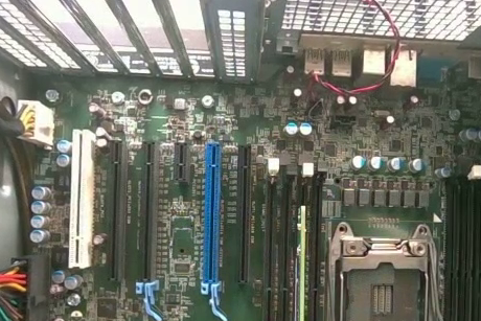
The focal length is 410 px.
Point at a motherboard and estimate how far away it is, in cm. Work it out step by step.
Pixel: (198, 207)
Opposite edges: (51, 263), (447, 250)
Span in the image = √((447 − 51)² + (263 − 250)²) = 396 px
Actual span ≈ 26.3 cm
Distance = focal length × actual span ÷ span in the image = 410 × 26.3 ÷ 396 = 27.2 cm
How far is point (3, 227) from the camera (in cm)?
24.5
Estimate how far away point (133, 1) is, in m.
0.179
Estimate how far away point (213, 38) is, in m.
0.208
